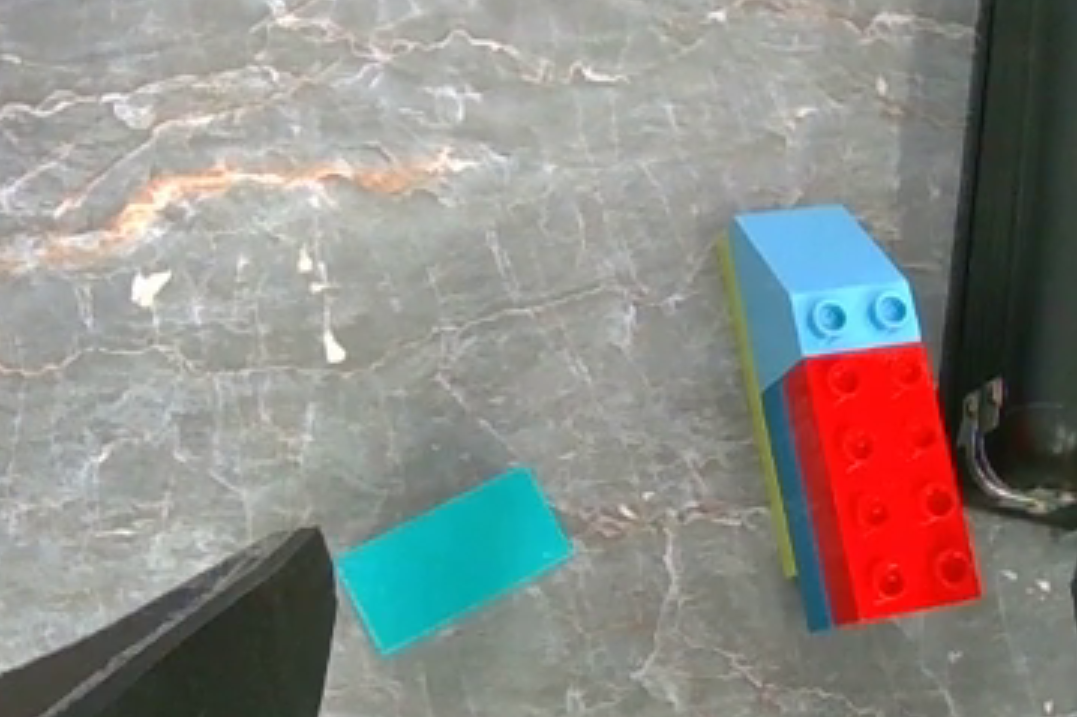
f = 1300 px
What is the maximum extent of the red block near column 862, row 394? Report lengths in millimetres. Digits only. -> 63
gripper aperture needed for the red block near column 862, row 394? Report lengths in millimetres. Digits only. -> 36
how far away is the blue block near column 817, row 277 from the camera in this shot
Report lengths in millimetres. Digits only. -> 320
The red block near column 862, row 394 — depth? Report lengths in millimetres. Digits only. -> 312
